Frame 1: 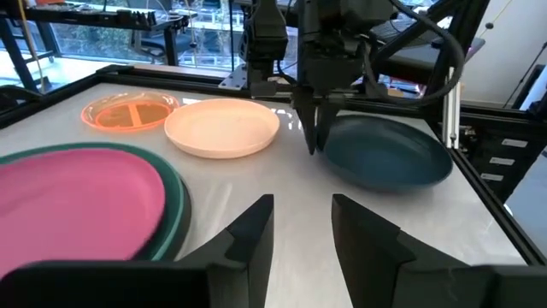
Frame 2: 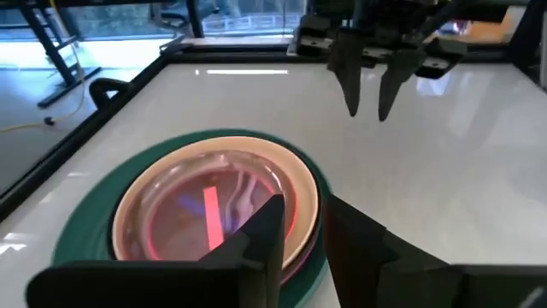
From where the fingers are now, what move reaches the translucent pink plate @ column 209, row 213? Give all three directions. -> 7.4 cm to the left, 8.7 cm down, 13.5 cm forward
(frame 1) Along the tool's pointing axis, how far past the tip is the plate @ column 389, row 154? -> 31.5 cm
